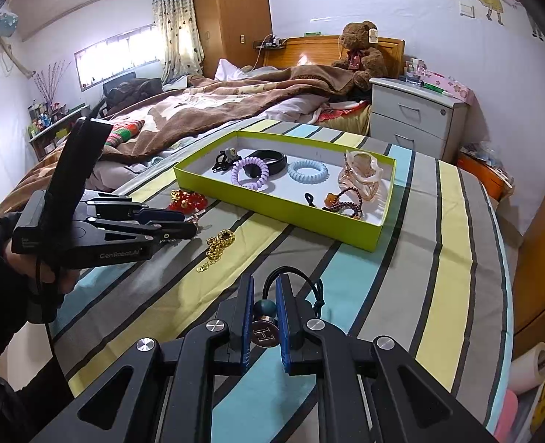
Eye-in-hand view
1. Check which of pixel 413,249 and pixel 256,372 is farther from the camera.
Pixel 413,249.
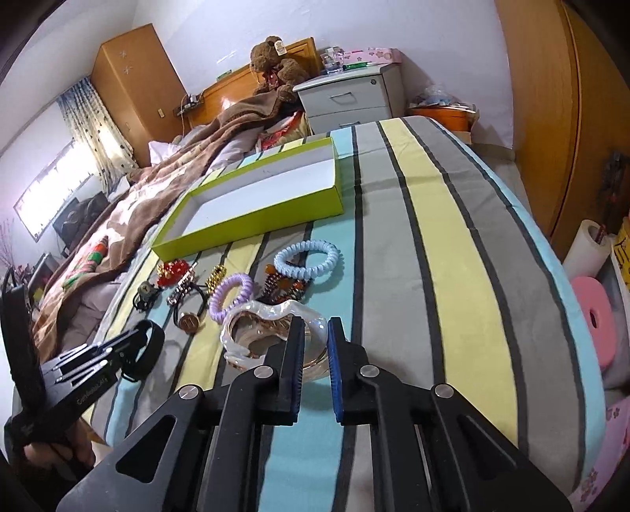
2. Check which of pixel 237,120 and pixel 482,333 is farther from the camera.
Pixel 237,120.
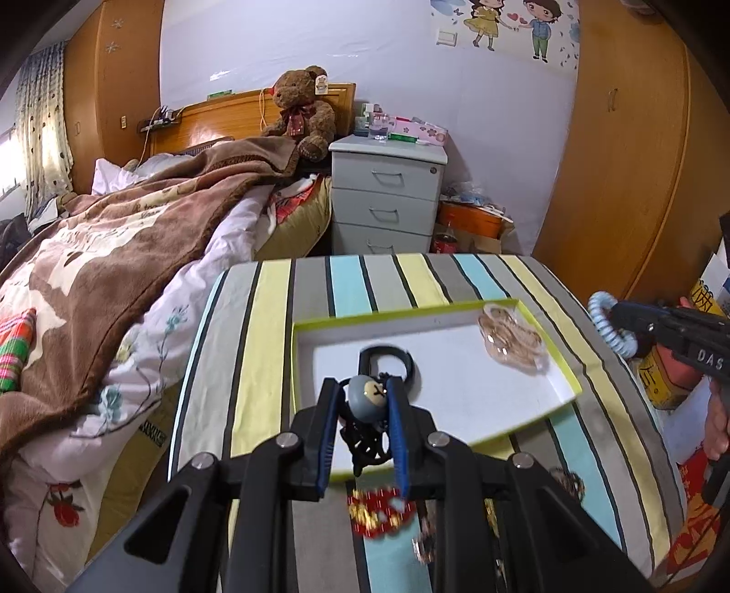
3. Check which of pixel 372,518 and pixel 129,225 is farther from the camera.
Pixel 129,225.
